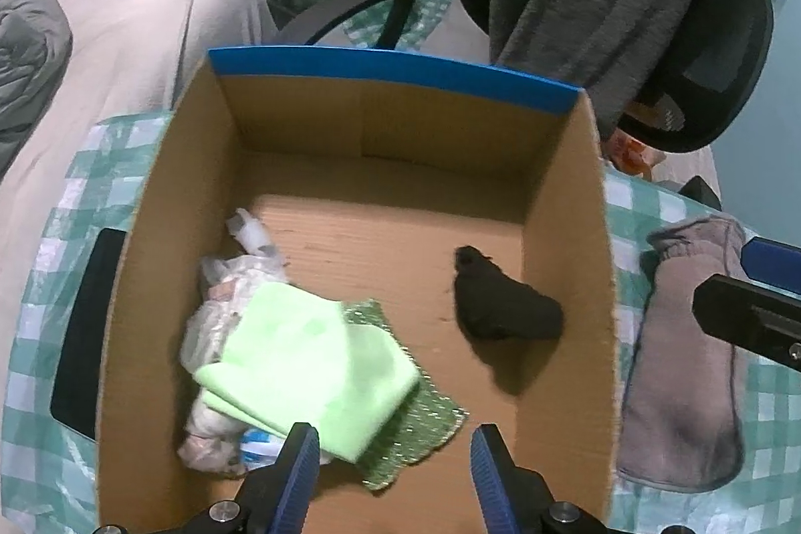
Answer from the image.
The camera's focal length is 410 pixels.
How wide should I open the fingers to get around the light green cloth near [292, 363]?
I'd put it at 10.0 cm.
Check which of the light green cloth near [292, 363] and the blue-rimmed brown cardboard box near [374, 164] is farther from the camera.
It would be the blue-rimmed brown cardboard box.
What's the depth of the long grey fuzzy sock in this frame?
Looks like 23.0 cm.
